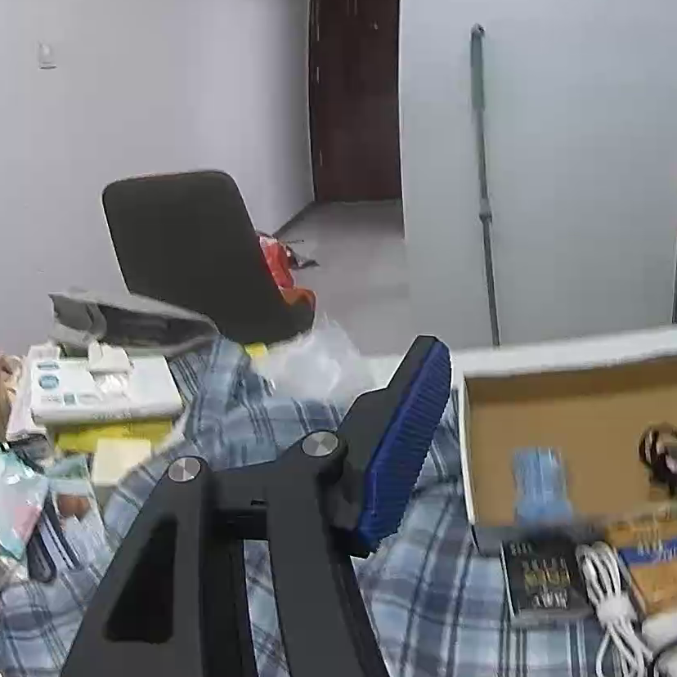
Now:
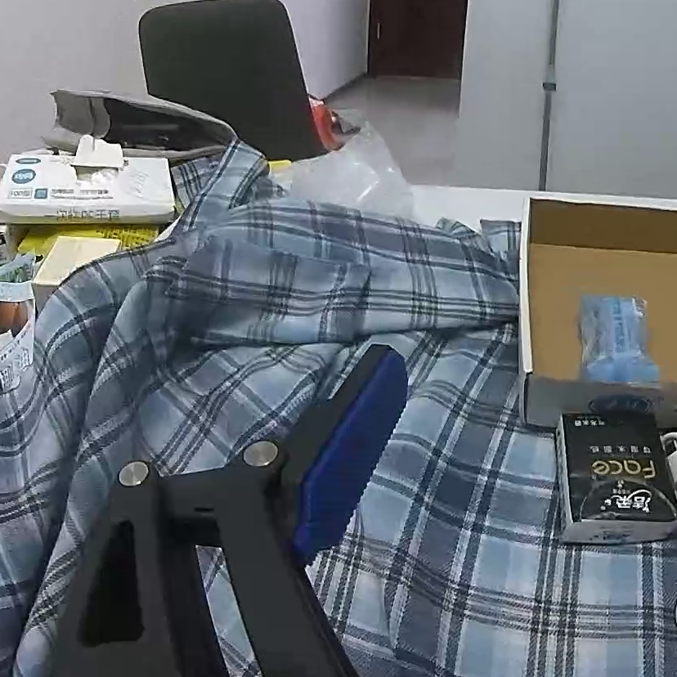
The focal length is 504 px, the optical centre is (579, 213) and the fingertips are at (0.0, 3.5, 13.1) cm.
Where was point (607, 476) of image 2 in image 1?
[535, 585]
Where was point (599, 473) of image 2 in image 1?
[530, 583]
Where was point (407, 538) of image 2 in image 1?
[408, 636]
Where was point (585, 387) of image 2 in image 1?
[516, 527]
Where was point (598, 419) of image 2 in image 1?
[528, 546]
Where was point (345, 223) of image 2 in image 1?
[325, 417]
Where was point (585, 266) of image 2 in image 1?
[515, 422]
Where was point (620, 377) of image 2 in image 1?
[541, 515]
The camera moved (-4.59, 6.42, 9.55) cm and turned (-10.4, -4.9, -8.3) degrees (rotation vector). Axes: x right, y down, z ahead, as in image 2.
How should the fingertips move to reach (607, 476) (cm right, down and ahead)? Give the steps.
Match in image 1: (535, 585)
Lens distortion: too large to triangulate
Estimated depth ~ 19.6 cm
Right of the camera ~ 1.2 cm
Down from the camera ~ 11.4 cm
From the fingertips = (right, down, depth) - fingertips = (1.2, 11.4, 19.6) - (0.0, 3.5, 13.1) = (1.2, 7.9, 6.5) cm
Would the fingertips close on that exact spot? no
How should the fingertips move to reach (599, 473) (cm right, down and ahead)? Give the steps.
Match in image 1: (530, 583)
Lens distortion: too large to triangulate
Estimated depth ~ 19.8 cm
Right of the camera ~ 0.9 cm
Down from the camera ~ 11.3 cm
From the fingertips = (right, down, depth) - fingertips = (0.9, 11.3, 19.8) - (0.0, 3.5, 13.1) = (0.9, 7.8, 6.7) cm
Would the fingertips close on that exact spot? no
